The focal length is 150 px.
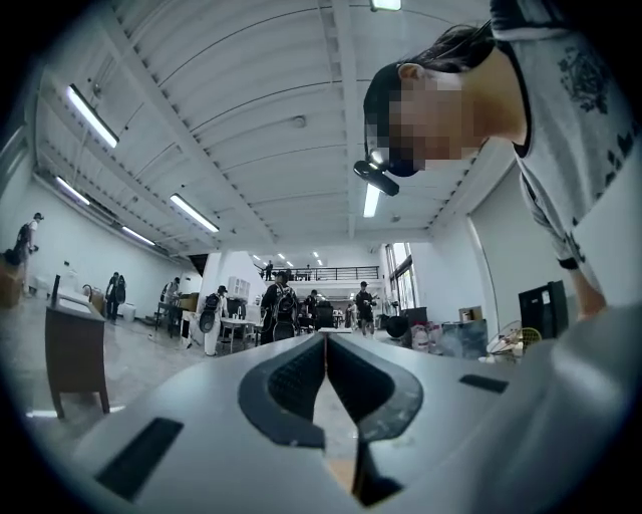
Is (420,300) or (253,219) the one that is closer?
(253,219)

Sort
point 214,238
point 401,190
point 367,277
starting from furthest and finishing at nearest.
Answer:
point 367,277 > point 214,238 > point 401,190

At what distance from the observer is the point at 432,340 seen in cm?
229.8

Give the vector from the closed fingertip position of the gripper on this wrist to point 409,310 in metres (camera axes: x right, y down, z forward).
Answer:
(1.929, 1.113, 2.868)

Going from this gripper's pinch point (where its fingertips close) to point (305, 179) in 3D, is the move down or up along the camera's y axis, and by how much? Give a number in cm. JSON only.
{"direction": "up", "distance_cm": 122.7}

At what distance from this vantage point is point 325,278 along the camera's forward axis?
6.271 meters

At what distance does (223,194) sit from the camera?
2040 millimetres

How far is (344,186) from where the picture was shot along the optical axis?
7.153 feet

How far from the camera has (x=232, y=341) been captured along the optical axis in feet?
8.618

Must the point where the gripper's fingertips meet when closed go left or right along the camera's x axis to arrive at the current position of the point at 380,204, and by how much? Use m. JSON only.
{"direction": "right", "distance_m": 1.036}

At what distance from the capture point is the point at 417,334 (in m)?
2.434

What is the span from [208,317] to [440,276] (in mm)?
5072

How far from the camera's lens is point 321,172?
1.950 metres

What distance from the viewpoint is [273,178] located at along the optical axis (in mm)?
2033

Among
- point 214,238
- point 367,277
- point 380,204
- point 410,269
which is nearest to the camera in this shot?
point 380,204

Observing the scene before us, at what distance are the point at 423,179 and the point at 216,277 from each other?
199.40 inches

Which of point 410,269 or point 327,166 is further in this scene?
point 410,269

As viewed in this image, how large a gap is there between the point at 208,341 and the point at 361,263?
227.12 inches

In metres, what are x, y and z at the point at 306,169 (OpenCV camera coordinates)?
(-0.224, -1.237, 1.898)

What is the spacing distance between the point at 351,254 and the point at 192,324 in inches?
231.81

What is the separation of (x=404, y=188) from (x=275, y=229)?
278.0cm

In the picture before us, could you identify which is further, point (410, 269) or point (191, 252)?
point (410, 269)

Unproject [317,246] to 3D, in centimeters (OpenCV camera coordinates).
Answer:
(-12.2, -28.1, 353.4)

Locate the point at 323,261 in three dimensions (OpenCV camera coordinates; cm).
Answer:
(3.7, 13.5, 636.8)

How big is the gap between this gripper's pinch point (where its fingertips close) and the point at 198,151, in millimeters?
2490

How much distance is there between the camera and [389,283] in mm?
5946

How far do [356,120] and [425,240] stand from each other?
3079 millimetres
